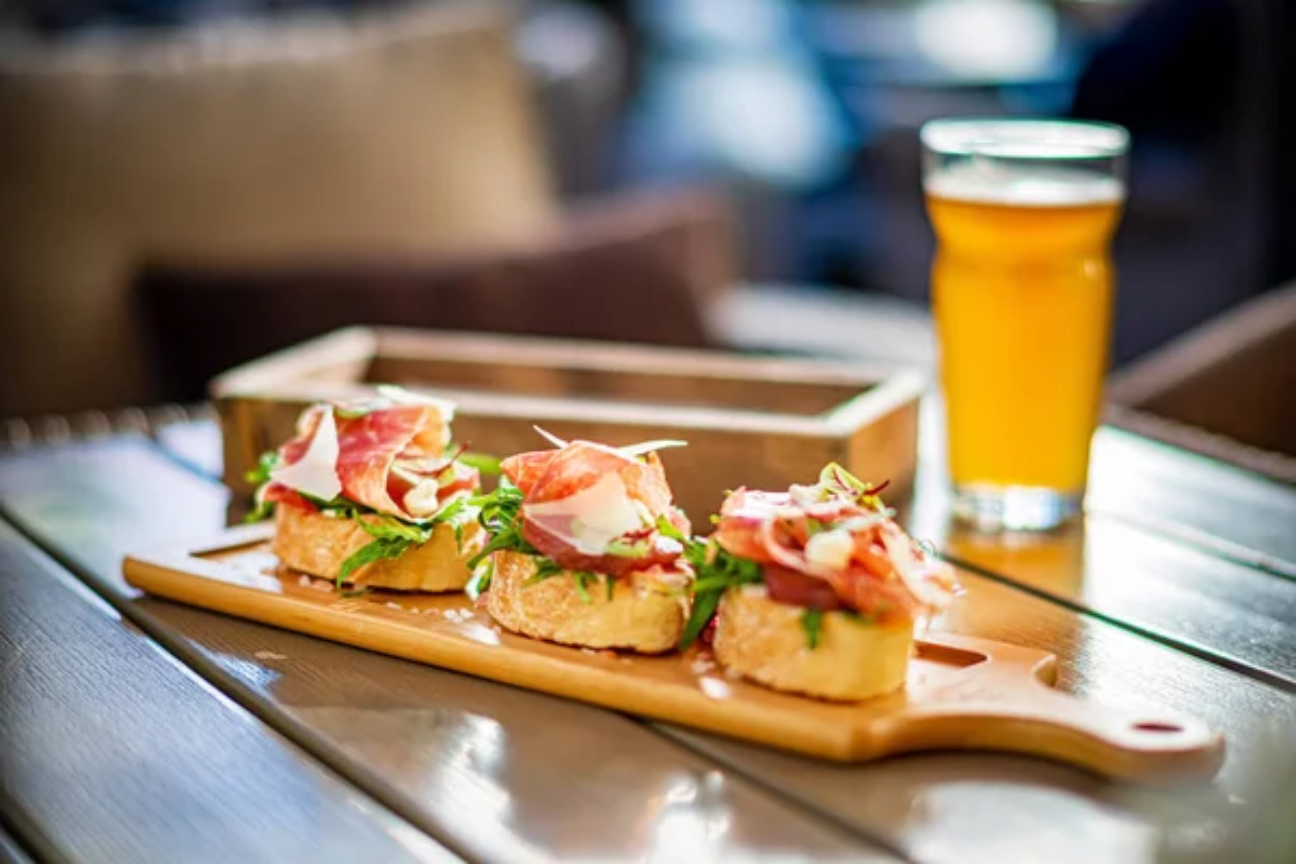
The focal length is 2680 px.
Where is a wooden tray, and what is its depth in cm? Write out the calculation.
Location: (687, 681)
Edges: (126, 577), (1215, 759)
Size in pixels = √((1215 − 126)² + (759 − 577)²) = 1104 px
Physical size ≈ 34.4 cm
Distance from the camera = focal length × physical size / size in pixels = 2680 × 34.4 / 1104 = 83.5 cm
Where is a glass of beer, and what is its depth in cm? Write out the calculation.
Location: (1020, 305)
Edges: (1020, 530), (1024, 119)
Size in pixels = √((1024 − 1020)² + (530 − 119)²) = 411 px
Physical size ≈ 16.0 cm
Distance from the camera = focal length × physical size / size in pixels = 2680 × 16.0 / 411 = 104.3 cm
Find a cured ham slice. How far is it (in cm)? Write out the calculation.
Location: (372, 459)
Edges: (281, 461), (476, 471)
Size in pixels = √((476 − 281)² + (471 − 461)²) = 195 px
Physical size ≈ 6.7 cm
Distance from the camera = focal length × physical size / size in pixels = 2680 × 6.7 / 195 = 92.1 cm
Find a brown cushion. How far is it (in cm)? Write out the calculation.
Location: (452, 290)
Edges: (150, 325), (729, 255)
Size in pixels = √((729 − 150)² + (325 − 255)²) = 583 px
Physical size ≈ 34.4 cm
Distance from the camera = focal length × physical size / size in pixels = 2680 × 34.4 / 583 = 158.1 cm
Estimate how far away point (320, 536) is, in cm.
92.3
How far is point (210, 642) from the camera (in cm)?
90.1
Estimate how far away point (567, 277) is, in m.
1.603
